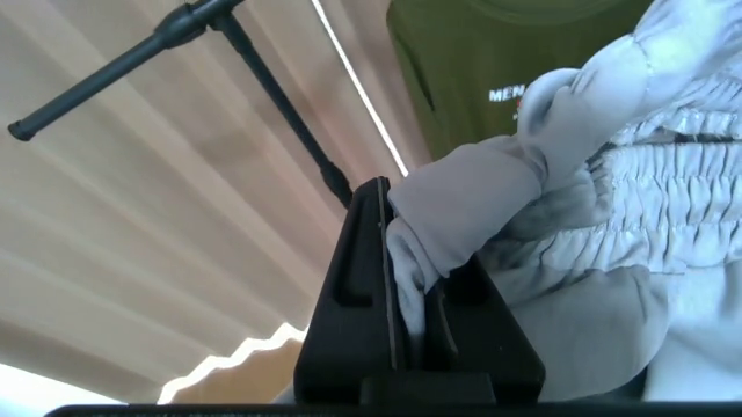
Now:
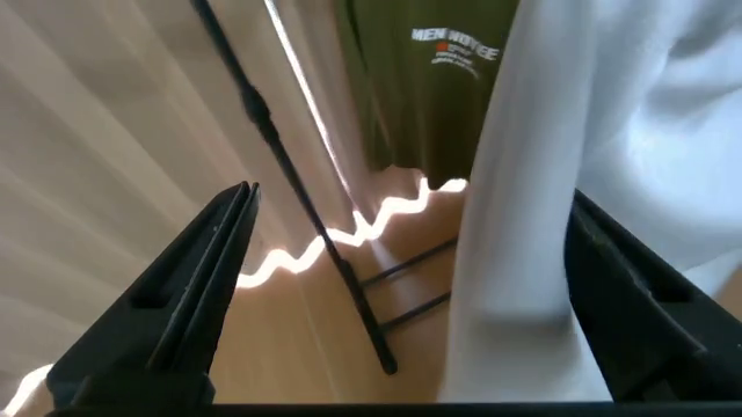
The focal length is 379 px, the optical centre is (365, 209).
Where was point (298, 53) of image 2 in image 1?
[378, 115]
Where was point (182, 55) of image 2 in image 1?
[277, 125]
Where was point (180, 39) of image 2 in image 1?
[275, 113]
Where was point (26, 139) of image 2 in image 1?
[160, 199]
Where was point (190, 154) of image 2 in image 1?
[284, 206]
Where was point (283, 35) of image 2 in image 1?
[364, 101]
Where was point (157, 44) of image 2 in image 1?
[256, 119]
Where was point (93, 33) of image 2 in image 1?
[208, 115]
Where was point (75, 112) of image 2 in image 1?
[194, 177]
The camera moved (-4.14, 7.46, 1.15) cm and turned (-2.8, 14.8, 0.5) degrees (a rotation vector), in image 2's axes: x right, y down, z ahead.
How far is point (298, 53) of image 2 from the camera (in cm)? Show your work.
Same point in image 1: (378, 115)
Lens distortion: small
Corrected for the turn = (378, 115) rotated by (2.8, -14.8, -0.5) degrees = (277, 93)
Shift in y = 93 − 53 = 40 px
Pixels from centre = 93 − 209 = -116 px
Depth = (focal length × move down − pixels from centre × move ahead) / shift = (379 × 7.46 − (-116) × 1.15) / 40 = (2827.34 − (-133.4)) / 40 = 2960.74 / 40 = 74.0 cm
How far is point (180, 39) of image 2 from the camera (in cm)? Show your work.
Same point in image 1: (275, 113)
Lens distortion: small
Corrected for the turn = (275, 113) rotated by (2.8, -14.8, -0.5) degrees = (159, 83)
Shift in y = 83 − 39 = 44 px
Pixels from centre = 83 − 209 = -126 px
Depth = (focal length × move down − pixels from centre × move ahead) / shift = (379 × 7.46 − (-126) × 1.15) / 44 = (2827.34 − (-144.9)) / 44 = 2972.24 / 44 = 67.6 cm
